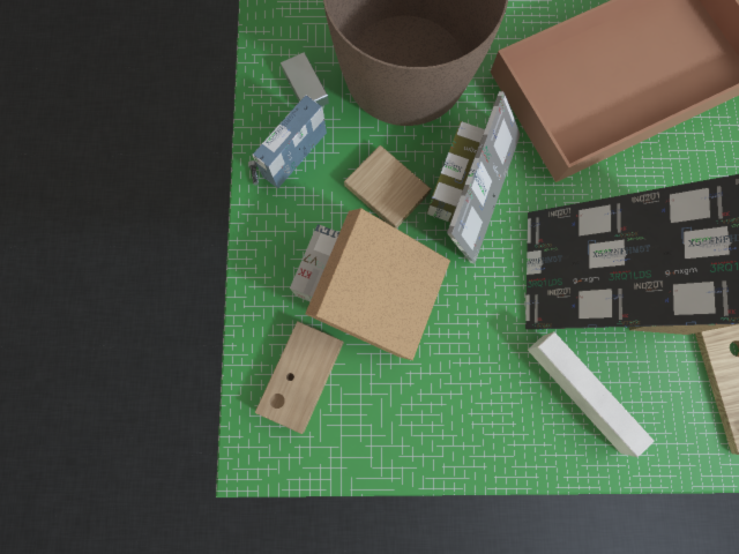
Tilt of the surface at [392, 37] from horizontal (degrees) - 0 deg
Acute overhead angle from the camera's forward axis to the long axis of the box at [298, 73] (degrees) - 28 deg
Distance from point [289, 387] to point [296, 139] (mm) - 240mm
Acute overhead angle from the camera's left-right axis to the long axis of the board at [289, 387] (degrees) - 67 deg
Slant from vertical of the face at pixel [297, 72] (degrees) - 90 deg
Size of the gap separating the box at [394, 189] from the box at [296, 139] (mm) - 53mm
